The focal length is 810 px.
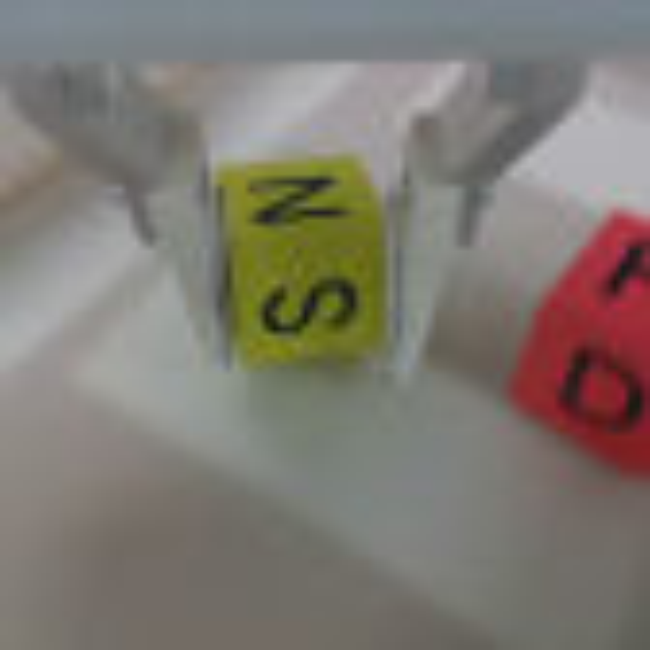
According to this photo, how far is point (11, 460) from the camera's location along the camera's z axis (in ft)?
0.57

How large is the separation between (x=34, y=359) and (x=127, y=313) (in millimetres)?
24

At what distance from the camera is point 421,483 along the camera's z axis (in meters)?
0.17

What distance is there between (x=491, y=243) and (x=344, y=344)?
56mm

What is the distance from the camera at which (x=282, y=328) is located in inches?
7.27

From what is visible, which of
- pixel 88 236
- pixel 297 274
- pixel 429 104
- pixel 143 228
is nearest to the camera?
pixel 143 228

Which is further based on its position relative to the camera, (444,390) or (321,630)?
(444,390)

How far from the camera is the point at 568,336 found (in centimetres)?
16.4

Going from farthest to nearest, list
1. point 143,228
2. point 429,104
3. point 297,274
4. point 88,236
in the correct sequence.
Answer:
point 429,104, point 88,236, point 297,274, point 143,228

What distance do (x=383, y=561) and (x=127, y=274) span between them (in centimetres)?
9.8

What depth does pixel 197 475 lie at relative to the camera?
0.568 ft

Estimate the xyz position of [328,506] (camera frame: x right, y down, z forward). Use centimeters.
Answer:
(-0.1, 3.8, 16.9)

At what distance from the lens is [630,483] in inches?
6.96

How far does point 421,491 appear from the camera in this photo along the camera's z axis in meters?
0.17

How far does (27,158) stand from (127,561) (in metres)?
0.13

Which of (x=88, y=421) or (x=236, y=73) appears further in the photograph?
(x=236, y=73)

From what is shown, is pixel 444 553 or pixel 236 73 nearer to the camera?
pixel 444 553

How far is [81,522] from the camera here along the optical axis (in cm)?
16.6

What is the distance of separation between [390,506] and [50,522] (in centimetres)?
6.9

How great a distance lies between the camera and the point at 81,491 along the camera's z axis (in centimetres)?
17.0

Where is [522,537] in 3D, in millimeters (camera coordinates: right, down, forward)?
(38, 43, 166)

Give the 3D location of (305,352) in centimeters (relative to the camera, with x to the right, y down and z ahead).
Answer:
(-0.6, 0.6, 19.0)

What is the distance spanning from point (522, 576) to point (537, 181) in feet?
0.39
